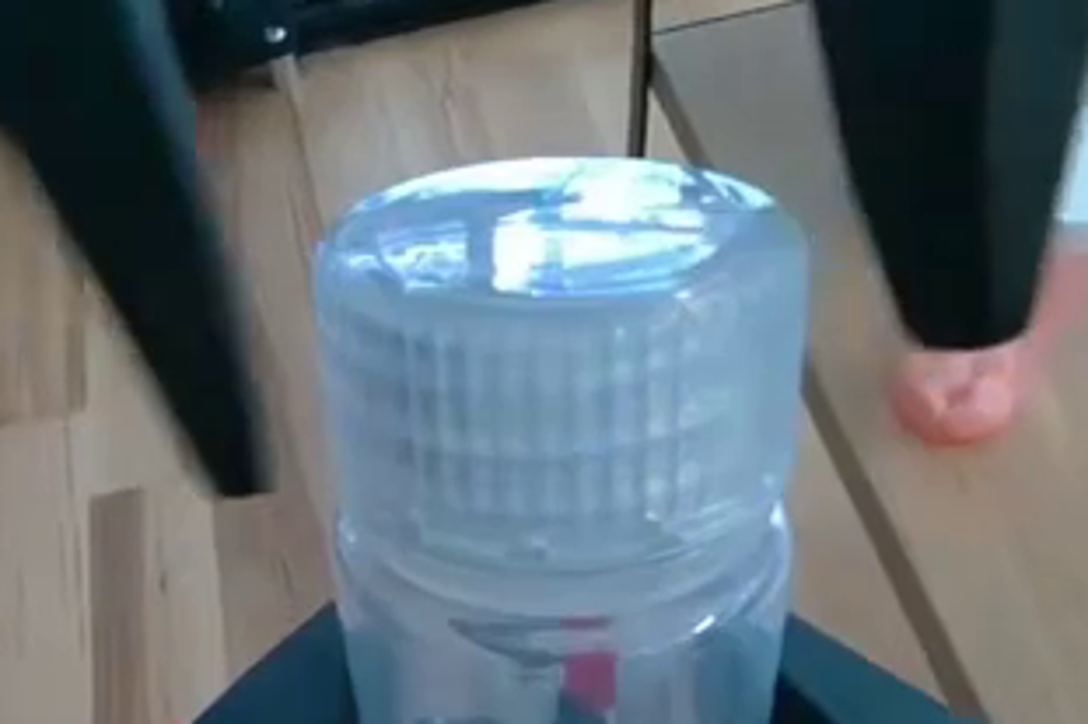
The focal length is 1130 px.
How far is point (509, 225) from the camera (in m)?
0.085
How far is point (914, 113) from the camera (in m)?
0.083
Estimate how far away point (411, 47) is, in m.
0.515
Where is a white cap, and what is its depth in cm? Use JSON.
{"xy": [564, 295], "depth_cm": 7.4}
